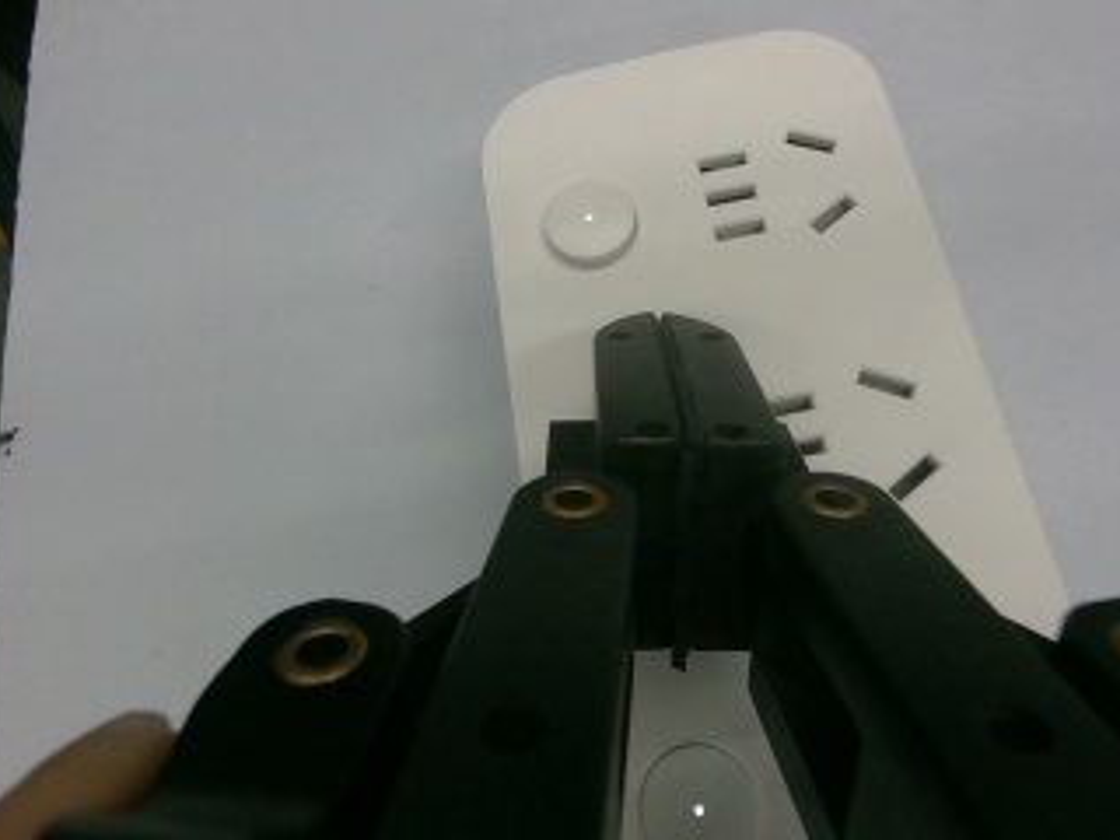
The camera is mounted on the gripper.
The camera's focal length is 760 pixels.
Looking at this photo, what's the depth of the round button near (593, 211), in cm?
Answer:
12.1 centimeters
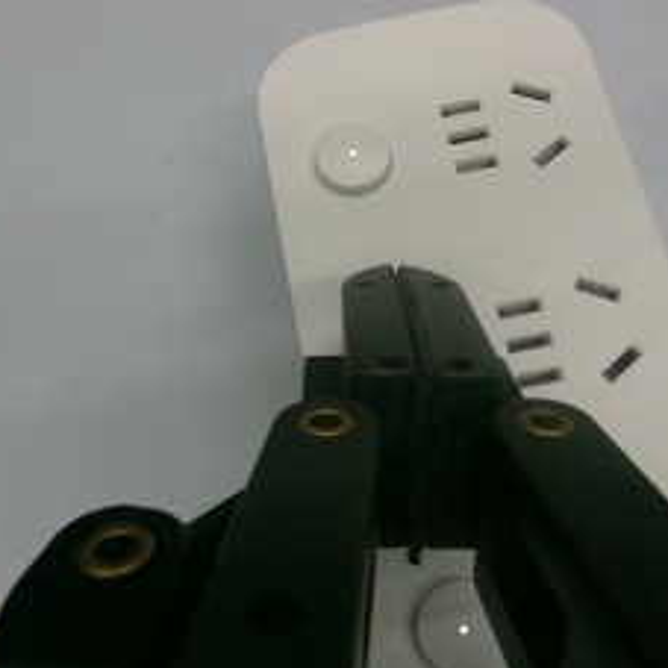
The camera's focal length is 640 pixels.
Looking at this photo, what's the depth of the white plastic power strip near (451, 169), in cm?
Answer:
12.1 centimeters
